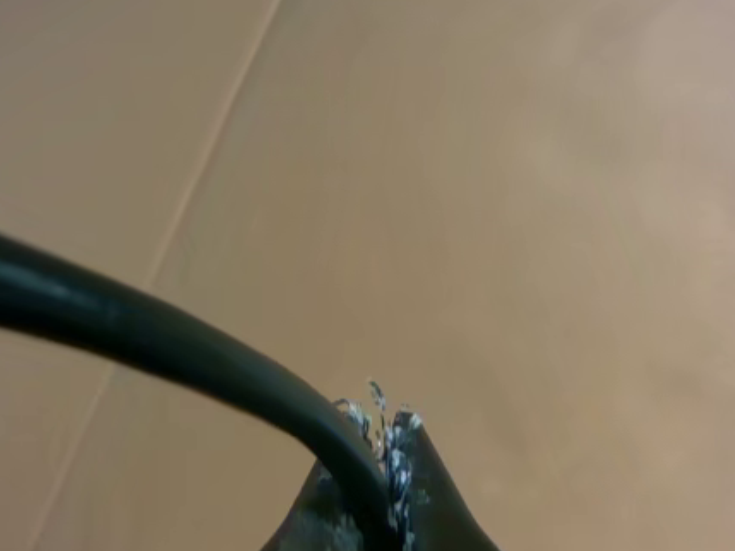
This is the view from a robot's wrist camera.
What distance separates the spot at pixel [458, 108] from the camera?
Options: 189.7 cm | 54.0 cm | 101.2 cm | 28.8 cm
28.8 cm
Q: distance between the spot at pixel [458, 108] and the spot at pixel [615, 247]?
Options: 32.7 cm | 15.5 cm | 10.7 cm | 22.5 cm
10.7 cm
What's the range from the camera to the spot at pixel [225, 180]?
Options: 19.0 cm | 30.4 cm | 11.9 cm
30.4 cm
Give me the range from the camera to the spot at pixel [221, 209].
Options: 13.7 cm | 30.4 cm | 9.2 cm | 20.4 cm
30.4 cm
